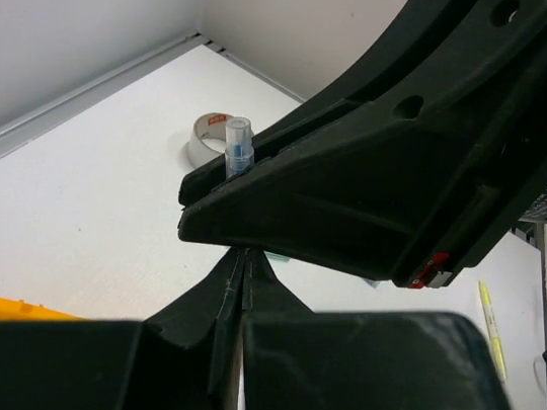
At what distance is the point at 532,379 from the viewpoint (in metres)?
0.50

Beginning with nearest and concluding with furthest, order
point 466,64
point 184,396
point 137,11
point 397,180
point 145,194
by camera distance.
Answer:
point 184,396, point 466,64, point 397,180, point 145,194, point 137,11

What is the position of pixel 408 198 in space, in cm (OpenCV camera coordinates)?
(4.5, -0.2, 13.2)

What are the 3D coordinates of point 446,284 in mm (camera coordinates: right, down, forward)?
(63, 29, 145)

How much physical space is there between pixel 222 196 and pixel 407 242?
65 mm

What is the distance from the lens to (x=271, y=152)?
13.7 cm

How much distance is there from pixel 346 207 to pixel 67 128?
18.41 inches

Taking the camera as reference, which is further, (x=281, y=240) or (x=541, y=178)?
(x=281, y=240)

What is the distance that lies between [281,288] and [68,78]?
57.3 cm

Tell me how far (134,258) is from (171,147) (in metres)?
0.18

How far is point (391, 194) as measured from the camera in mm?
131

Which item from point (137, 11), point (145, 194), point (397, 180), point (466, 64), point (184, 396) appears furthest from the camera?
point (137, 11)

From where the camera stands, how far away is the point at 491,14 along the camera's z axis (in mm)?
108

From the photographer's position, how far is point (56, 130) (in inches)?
18.96

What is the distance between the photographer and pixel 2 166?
42.4cm

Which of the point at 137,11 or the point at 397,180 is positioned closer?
the point at 397,180

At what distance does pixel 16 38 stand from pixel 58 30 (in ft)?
0.20

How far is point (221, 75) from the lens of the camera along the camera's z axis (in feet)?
2.21

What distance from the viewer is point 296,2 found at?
27.13 inches

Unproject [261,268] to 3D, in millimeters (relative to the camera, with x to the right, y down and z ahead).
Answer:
(-4, 19, 118)

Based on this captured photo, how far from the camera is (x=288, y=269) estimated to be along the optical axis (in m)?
0.47

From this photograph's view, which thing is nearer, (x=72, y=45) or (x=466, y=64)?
(x=466, y=64)

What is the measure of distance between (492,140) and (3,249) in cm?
41.7
